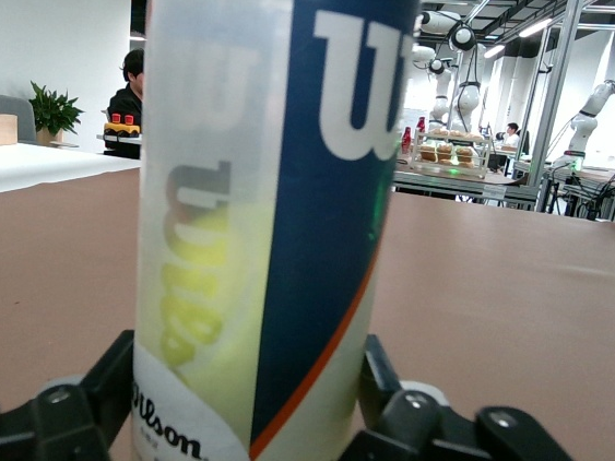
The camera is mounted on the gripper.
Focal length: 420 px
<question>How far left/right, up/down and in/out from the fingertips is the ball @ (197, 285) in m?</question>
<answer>Left 0.009 m, then up 0.048 m, then back 0.058 m</answer>
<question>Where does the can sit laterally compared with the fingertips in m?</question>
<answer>Right 0.007 m</answer>
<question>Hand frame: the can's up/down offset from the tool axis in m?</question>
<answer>Up 0.069 m</answer>
